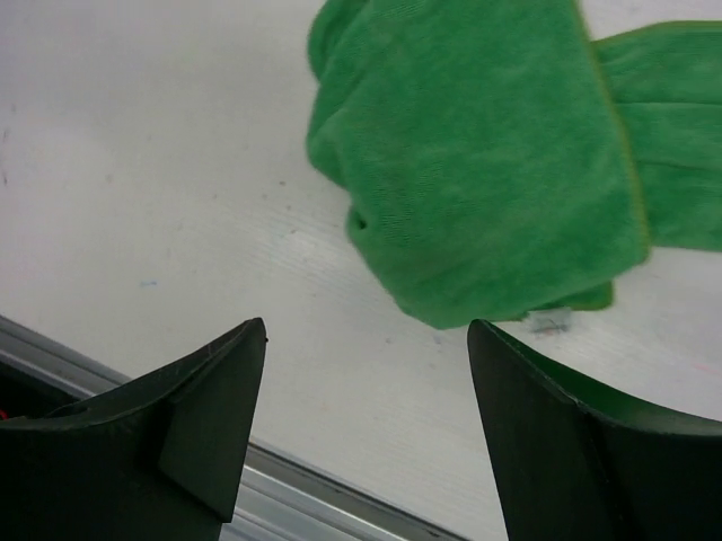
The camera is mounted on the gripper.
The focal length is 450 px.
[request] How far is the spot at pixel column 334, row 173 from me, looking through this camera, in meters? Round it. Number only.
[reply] 0.25
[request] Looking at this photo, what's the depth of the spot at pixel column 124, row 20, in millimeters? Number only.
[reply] 289
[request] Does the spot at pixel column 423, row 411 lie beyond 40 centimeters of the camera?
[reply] No
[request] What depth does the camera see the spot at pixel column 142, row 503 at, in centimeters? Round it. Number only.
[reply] 7
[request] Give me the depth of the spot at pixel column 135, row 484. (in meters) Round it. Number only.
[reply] 0.07
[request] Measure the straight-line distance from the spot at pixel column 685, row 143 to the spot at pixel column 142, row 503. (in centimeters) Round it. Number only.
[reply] 26
